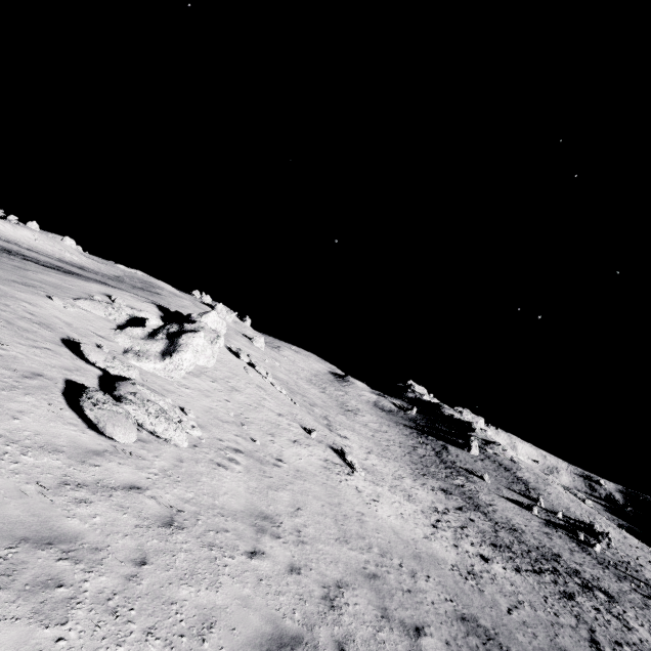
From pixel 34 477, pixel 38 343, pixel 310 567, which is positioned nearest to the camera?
pixel 34 477

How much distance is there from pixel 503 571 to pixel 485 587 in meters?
5.02

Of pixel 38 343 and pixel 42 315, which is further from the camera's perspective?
pixel 42 315

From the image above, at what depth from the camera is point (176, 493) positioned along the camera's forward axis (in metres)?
7.75

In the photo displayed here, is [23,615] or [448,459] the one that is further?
[448,459]

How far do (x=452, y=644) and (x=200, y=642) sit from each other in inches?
324

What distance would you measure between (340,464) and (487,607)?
9713 millimetres

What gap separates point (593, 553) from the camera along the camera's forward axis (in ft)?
128

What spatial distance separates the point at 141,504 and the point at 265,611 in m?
3.15

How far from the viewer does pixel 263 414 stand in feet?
64.5

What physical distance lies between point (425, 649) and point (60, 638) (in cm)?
835

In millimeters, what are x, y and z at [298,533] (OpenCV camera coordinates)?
(-825, 6354, 9926)

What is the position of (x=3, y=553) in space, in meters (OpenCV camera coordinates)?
(-4.02, 2.86, 4.08)

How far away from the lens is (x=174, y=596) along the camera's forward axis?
5.06 meters

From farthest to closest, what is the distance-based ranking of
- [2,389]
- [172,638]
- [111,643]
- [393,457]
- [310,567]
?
[393,457], [310,567], [2,389], [172,638], [111,643]

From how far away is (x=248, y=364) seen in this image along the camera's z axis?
26.9m

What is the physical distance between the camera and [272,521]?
31.6 ft

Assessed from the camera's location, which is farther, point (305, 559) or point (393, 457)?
point (393, 457)

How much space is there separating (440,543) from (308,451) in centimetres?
904

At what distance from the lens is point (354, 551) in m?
11.3

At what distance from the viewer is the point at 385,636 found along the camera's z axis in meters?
7.63

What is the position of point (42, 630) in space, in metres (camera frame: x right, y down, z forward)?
(-3.12, 3.37, 3.60)

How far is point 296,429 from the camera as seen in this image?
2107 cm
